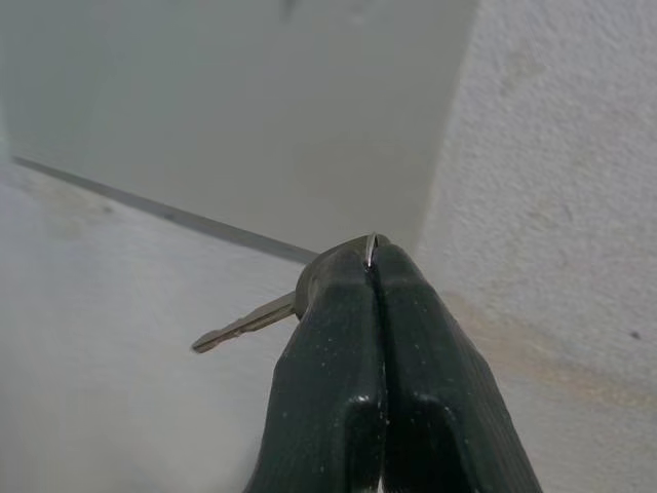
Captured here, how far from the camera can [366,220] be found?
199mm

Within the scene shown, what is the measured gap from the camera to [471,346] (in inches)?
2.63

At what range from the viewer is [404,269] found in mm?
81

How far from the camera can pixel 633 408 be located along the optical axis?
0.593 feet

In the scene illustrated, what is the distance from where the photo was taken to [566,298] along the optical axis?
17.6 cm

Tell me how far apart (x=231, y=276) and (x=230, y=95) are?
103 millimetres

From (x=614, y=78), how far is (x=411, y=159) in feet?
0.251

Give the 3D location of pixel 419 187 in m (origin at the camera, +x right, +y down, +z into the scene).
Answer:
(0.041, -0.023, 0.184)

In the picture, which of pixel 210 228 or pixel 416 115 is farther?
pixel 210 228

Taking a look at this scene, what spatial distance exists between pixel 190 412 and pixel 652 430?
282 millimetres

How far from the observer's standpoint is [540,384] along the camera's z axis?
0.194 m

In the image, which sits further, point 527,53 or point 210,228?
point 210,228

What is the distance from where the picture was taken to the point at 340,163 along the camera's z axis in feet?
0.633

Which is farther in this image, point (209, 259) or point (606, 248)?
point (209, 259)

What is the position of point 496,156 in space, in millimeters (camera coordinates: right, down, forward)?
(68, -34, 168)

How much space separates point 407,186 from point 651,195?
90mm

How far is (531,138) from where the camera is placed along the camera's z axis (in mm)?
161

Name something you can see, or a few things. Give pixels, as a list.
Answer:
- key (247,324)
